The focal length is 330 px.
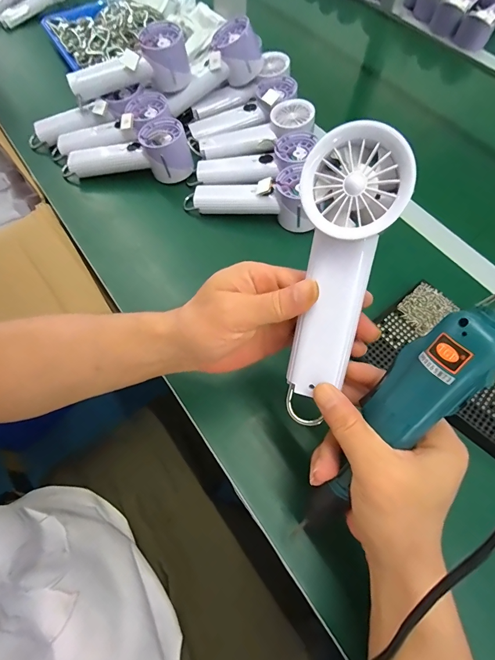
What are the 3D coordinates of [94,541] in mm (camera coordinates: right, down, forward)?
(-166, 230, 364)

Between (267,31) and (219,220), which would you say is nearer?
(219,220)

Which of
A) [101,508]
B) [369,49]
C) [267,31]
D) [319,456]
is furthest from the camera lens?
[267,31]

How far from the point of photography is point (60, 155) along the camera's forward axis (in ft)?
1.703

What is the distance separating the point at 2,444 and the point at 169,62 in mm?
1106

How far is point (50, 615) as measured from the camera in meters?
0.283

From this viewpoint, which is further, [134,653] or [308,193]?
[134,653]

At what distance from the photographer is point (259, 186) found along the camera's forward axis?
1.447ft

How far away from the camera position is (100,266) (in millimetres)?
437

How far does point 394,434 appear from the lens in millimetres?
211

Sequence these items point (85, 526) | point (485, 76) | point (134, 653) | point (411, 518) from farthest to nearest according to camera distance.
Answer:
point (485, 76) > point (85, 526) > point (134, 653) > point (411, 518)

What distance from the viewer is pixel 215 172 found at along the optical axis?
48.3 cm

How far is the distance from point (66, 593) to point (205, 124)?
0.617 metres

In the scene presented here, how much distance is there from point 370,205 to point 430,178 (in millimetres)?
867

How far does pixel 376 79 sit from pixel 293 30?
13.67 inches

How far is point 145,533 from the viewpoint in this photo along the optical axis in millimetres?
418

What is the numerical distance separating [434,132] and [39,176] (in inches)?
35.06

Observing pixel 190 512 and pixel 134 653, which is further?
pixel 190 512

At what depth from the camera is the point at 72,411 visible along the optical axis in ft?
3.657

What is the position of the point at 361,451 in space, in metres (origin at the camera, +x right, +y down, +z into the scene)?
(0.071, 0.076, 0.209)

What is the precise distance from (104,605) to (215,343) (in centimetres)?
27.8

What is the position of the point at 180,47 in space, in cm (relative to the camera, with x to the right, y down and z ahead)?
(-9.6, -40.9, 48.4)

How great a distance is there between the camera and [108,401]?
3.801ft
